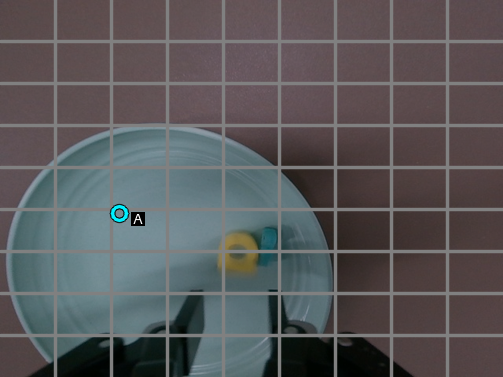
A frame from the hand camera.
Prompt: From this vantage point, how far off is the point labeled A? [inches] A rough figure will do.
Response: 8 inches

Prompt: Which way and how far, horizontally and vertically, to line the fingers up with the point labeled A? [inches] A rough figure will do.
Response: 3 inches to the left, 2 inches up

